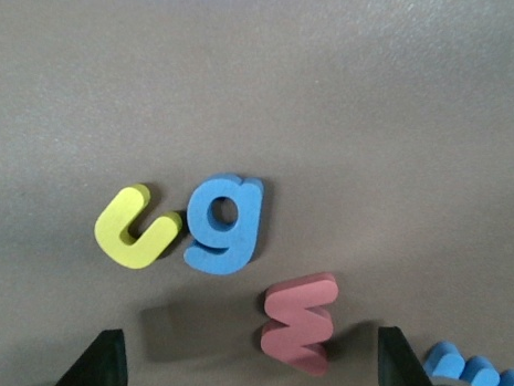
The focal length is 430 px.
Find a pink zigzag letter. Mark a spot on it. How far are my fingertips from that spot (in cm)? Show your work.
Where the fingertips would meet: at (252, 334), depth ~ 16.4 cm
Pink zigzag letter: at (292, 337), depth ~ 14.8 cm
Ahead = object depth - fingertip depth = 14.8 - 16.4 = -1.6 cm
Right of the fingertips ~ 1.5 cm
Down from the fingertips ~ -0.4 cm
Distance = sqrt(ahead**2 + right**2 + down**2) = sqrt((-1.6)**2 + 1.5**2 + (-0.4)**2) = 2.2 cm
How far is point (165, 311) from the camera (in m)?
0.155
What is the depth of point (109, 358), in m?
0.134
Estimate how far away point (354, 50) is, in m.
0.138
